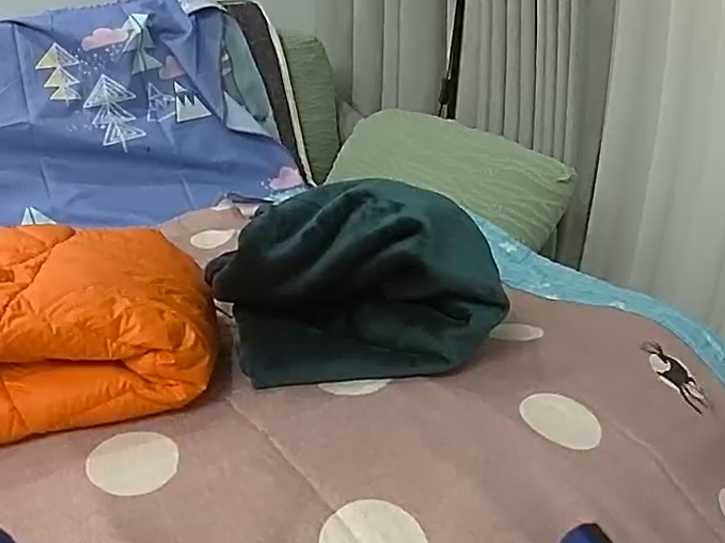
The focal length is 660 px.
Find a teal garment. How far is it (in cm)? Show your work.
Location: (359, 278)
Edge pixels: (214, 291), (498, 269)
Apparent size = sqrt((498 - 214)^2 + (291 - 269)^2) = 285 px
Actual size: about 25.1 cm
Depth = focal length * actual size / apparent size = 660 * 25.1 / 285 = 58.1 cm
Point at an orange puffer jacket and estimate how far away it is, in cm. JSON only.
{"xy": [68, 326], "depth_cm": 46.6}
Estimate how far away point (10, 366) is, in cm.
47.9
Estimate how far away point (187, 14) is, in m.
1.25
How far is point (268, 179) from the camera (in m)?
1.33
